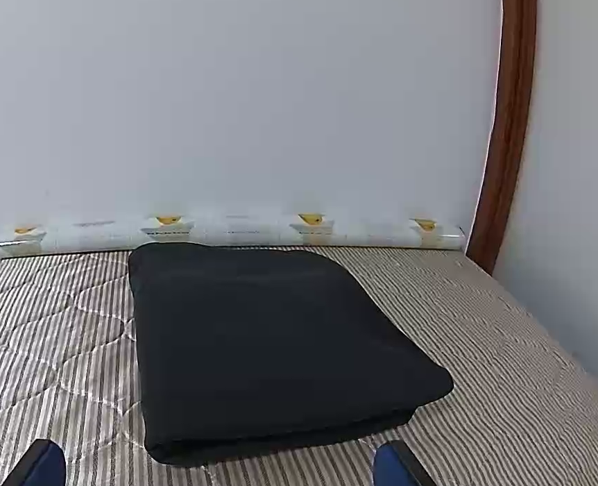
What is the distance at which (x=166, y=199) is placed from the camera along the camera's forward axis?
68.5 cm

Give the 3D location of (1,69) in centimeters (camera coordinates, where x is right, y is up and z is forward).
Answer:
(-43.1, 29.5, 50.4)

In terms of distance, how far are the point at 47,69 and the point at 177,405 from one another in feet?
1.76

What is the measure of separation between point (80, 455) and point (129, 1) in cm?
59.7

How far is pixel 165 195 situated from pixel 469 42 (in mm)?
614

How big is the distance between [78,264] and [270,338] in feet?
1.24

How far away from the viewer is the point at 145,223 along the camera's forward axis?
66.9 cm

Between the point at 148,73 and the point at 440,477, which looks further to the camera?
the point at 148,73

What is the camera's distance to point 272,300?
1.541 ft

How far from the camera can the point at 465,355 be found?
0.53 metres

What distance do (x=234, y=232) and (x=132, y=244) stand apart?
0.557ft

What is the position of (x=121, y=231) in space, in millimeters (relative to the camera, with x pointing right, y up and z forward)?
(-280, 24, 645)

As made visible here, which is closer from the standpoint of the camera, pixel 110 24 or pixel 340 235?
pixel 110 24

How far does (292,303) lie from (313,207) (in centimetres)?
32.1

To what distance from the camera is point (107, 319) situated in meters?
0.49

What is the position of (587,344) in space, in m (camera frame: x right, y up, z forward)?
(0.577, -0.159, 0.684)

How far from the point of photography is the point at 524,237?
0.83 metres

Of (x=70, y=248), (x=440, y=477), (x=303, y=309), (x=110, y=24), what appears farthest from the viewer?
(x=70, y=248)

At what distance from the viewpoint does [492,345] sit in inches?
22.04

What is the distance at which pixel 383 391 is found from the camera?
36.5 cm

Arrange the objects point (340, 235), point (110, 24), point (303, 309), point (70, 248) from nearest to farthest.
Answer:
1. point (303, 309)
2. point (110, 24)
3. point (70, 248)
4. point (340, 235)

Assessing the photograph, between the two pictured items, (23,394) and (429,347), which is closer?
(23,394)

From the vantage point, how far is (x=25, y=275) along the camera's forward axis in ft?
1.80
